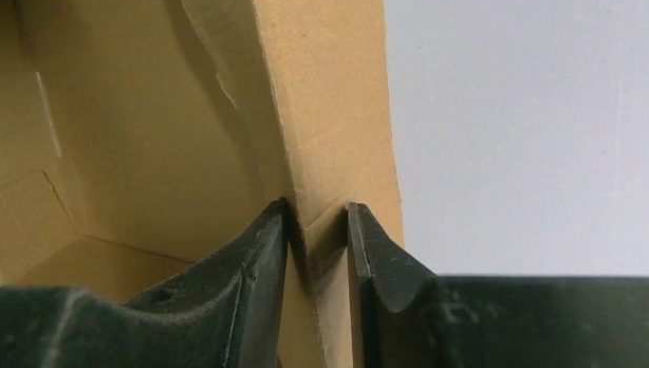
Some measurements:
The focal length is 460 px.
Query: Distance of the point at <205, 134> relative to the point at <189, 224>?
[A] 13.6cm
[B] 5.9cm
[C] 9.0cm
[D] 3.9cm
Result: B
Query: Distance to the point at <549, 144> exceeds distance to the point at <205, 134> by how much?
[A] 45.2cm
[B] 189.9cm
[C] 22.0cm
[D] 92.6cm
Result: C
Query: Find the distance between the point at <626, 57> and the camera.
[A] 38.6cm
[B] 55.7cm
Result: A
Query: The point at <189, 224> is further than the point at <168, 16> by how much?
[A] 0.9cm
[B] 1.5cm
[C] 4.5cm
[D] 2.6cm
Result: C
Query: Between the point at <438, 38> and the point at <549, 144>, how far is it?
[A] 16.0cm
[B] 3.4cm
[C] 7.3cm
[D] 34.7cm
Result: A
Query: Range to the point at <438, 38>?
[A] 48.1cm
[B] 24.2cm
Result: A
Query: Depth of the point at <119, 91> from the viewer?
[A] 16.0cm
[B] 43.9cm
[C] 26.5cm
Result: C
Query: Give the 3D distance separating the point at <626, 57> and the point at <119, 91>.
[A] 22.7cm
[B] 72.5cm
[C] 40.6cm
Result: C
